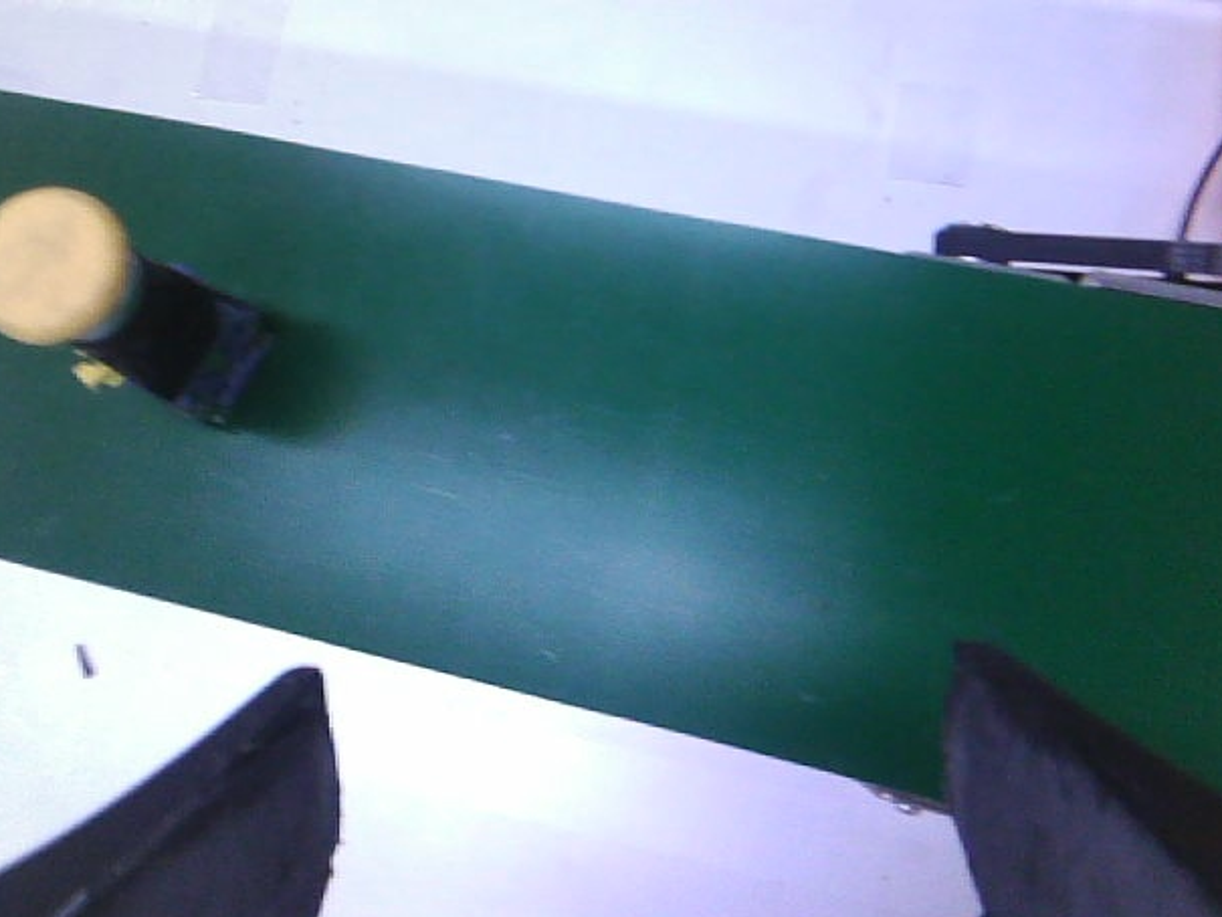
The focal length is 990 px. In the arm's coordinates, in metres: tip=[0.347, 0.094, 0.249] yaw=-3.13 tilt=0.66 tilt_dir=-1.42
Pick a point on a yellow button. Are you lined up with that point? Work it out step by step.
Yellow button: pixel (59, 247)
Going straight down, the gripper lands at: (714, 750)
Gap right in the image ≈ -0.138 m
Gap up in the image ≈ 0.109 m
Image right, in the arm's axes = (cos(yaw), sin(yaw)) = (cos(-3.13), sin(-3.13)) = (-1.000, -0.012)
Image up, in the arm's axes = (-sin(yaw), cos(yaw)) = (0.012, -1.000)
Move = gap right · image right + gap up · image up = -0.138 · (-1.000, -0.012) + 0.109 · (0.012, -1.000) = (0.139, -0.107) m
New position = tip + move = (0.347, 0.094) + (0.139, -0.107) = (0.486, -0.013) m
Distance to move = √(0.139² + (-0.107)²) = 0.175 m
Lined up (within 0.02 m)? 0.175 ≥ 0.02, so no
